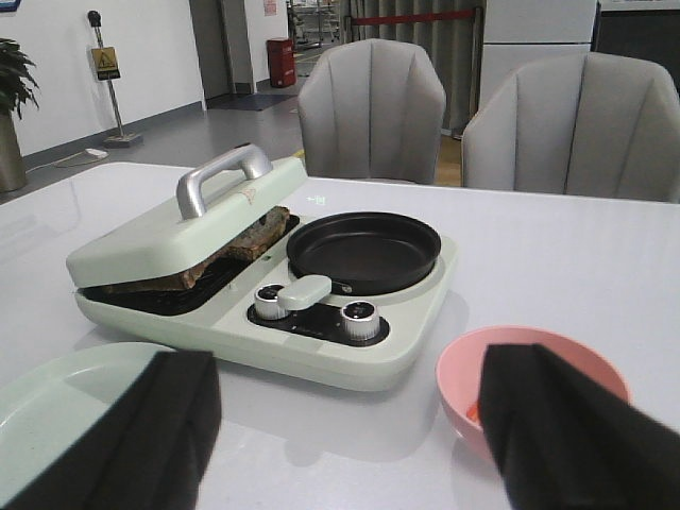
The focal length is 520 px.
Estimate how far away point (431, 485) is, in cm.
37.5
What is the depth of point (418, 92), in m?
1.695
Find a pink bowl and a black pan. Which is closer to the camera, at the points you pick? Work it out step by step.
Pink bowl: at (459, 366), depth ≈ 41.9 cm
Black pan: at (372, 254), depth ≈ 57.8 cm
Depths: 41.9 < 57.8
Answer: pink bowl
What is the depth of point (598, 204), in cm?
82.0
